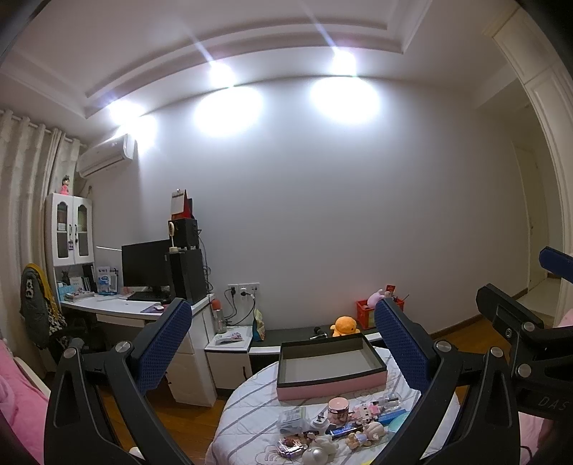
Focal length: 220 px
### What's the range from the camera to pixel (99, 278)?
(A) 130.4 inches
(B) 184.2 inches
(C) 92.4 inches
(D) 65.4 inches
D

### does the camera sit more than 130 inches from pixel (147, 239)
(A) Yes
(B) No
B

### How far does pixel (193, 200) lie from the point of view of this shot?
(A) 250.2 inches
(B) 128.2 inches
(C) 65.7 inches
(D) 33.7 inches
C

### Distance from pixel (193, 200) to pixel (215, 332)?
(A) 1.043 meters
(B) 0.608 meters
A

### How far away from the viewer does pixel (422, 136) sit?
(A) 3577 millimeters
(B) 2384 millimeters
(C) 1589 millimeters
C

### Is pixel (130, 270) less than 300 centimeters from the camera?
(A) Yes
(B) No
A

